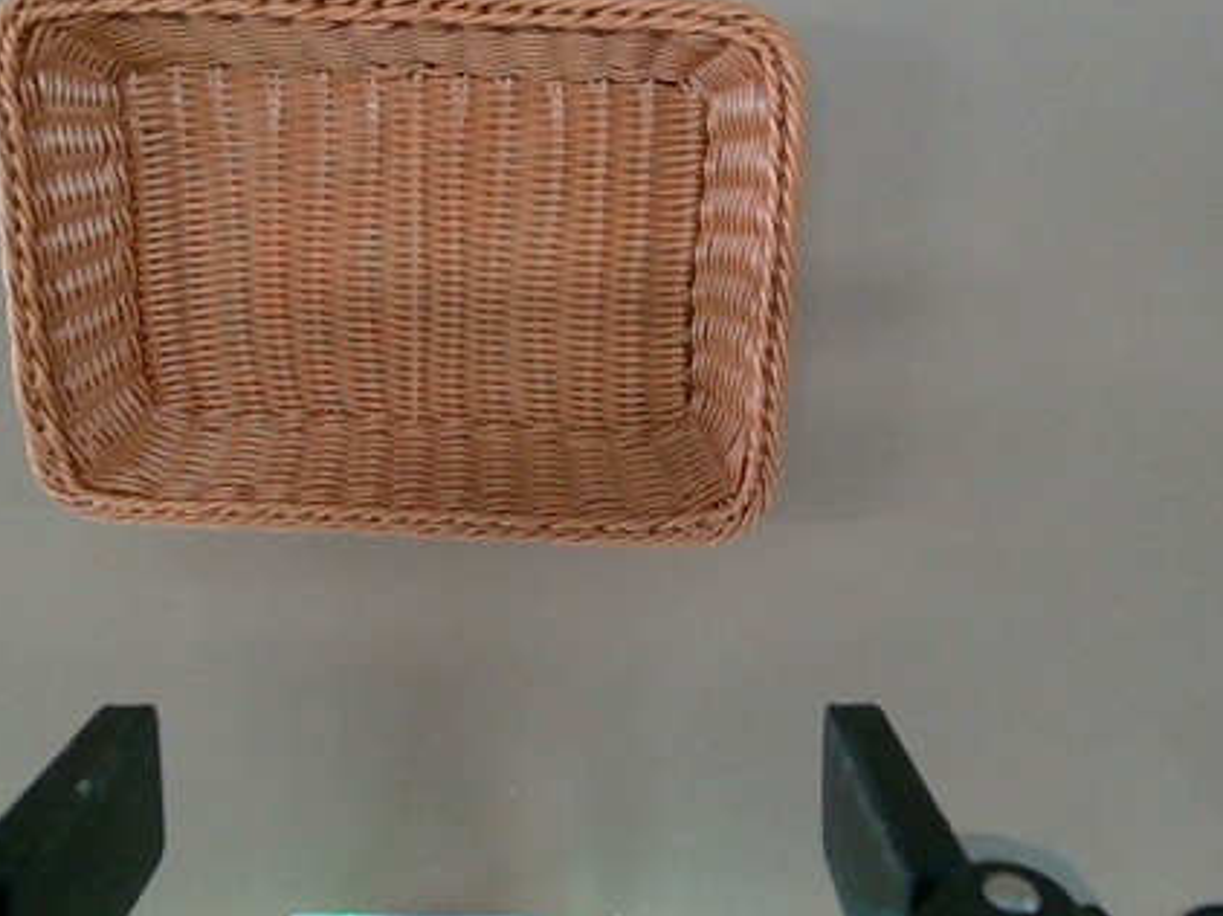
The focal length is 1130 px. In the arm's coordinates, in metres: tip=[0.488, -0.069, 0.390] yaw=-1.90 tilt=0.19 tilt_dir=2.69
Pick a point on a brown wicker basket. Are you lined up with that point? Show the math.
Brown wicker basket: pixel (372, 256)
Spot straight below the gripper: (560, 208)
Offset right in the image ~ -0.093 m
Offset up in the image ~ -0.022 m
Image right, in the arm's axes = (cos(yaw), sin(yaw)) = (cos(-1.90), sin(-1.90)) = (-0.323, -0.946)
Image up, in the arm's axes = (-sin(yaw), cos(yaw)) = (0.946, -0.323)
Move = offset right * image right + offset up * image up = -0.093 * (-0.323, -0.946) + (-0.022) * (0.946, -0.323) = (0.009, 0.095) m
Target = tip + move = (0.488, -0.069) + (0.009, 0.095) = (0.497, 0.026) m
Distance to move = sqrt(0.009**2 + 0.095**2) = 0.095 m
Lined up (within 0.02 m)? 0.095 >= 0.02, so no
